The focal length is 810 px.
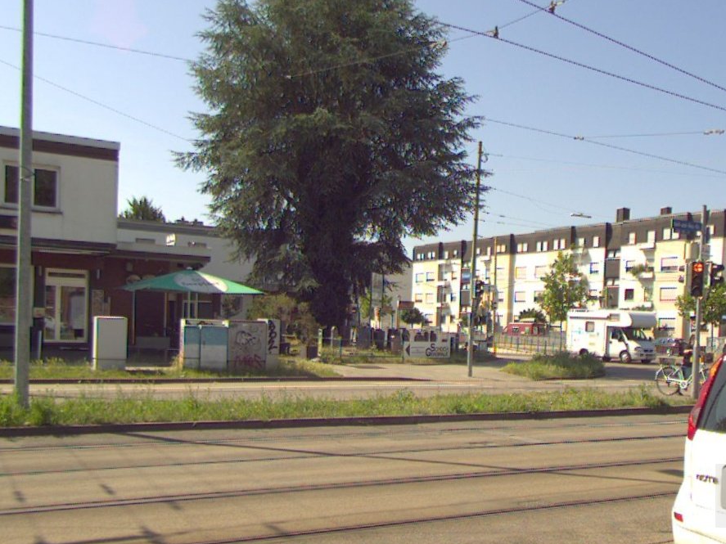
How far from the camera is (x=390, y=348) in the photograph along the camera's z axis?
105ft

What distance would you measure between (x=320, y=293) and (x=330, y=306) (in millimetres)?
799

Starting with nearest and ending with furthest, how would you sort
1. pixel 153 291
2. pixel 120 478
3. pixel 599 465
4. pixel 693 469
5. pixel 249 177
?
pixel 693 469 → pixel 120 478 → pixel 599 465 → pixel 153 291 → pixel 249 177

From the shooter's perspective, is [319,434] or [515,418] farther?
[515,418]

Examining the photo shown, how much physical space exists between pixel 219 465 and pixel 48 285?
75.2 feet

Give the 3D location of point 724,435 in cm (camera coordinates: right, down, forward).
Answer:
(198, 86, 433)

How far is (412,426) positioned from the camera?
11.5 metres

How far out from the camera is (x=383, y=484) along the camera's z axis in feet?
24.7

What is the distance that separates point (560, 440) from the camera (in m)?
10.6

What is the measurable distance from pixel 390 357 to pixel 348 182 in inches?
524

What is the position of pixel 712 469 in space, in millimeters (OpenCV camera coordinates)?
(1930, 1051, 4353)

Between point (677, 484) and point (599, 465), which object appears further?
point (599, 465)

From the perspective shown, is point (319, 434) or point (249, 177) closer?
point (319, 434)

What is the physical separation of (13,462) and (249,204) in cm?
3000

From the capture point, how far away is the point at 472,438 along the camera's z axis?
1060 centimetres

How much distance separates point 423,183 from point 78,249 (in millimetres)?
14351

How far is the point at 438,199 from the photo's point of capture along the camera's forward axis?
35761 mm

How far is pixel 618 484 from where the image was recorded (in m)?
7.88

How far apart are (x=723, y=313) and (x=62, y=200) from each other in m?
52.7

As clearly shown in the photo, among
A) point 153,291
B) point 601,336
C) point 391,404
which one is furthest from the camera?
point 601,336

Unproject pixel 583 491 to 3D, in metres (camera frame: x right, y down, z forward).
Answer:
(2.11, 2.01, 7.52)

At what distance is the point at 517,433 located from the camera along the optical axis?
11162 millimetres

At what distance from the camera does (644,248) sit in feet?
260
